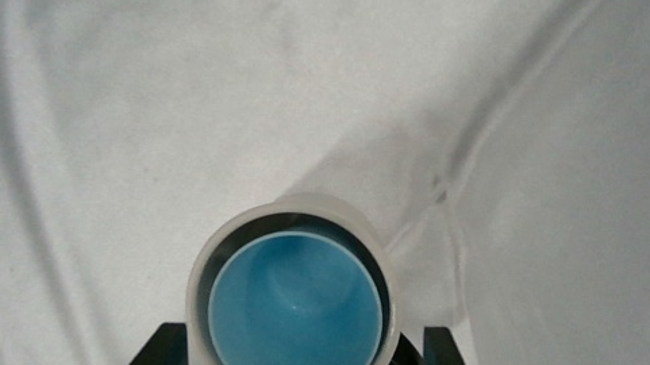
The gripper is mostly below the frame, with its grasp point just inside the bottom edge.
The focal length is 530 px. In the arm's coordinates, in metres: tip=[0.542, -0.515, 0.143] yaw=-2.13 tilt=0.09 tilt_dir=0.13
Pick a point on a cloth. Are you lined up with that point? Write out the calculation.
Cloth: pixel (485, 38)
Going straight down, the gripper lands at: (332, 273)
Error right in the image ≈ 0.089 m
Error up in the image ≈ 0.129 m
Image right, in the arm's axes = (cos(yaw), sin(yaw)) = (cos(-2.13), sin(-2.13)) = (-0.531, -0.848)
Image up, in the arm's axes = (-sin(yaw), cos(yaw)) = (0.848, -0.531)
Move = error right × image right + error up × image up = 0.089 × (-0.531, -0.848) + 0.129 × (0.848, -0.531) = (0.062, -0.144) m
New position = tip + move = (0.542, -0.515) + (0.062, -0.144) = (0.604, -0.659) m
Length of the move = √(0.062² + (-0.144)²) = 0.157 m
Lined up (within 0.02 m)? 0.157 ≥ 0.02, so no
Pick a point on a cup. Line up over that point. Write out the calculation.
Cup: pixel (293, 318)
Going straight down, the gripper lands at: (332, 273)
Error right in the image ≈ -0.019 m
Error up in the image ≈ -0.020 m
Image right, in the arm's axes = (cos(yaw), sin(yaw)) = (cos(-2.13), sin(-2.13)) = (-0.531, -0.848)
Image up, in the arm's axes = (-sin(yaw), cos(yaw)) = (0.848, -0.531)
Move = error right × image right + error up × image up = -0.019 × (-0.531, -0.848) + (-0.020) × (0.848, -0.531) = (-0.007, 0.027) m
New position = tip + move = (0.542, -0.515) + (-0.007, 0.027) = (0.535, -0.488) m
Length of the move = √((-0.007)² + 0.027²) = 0.028 m
Lined up already (within 0.02 m)? 0.028 ≥ 0.02, so no
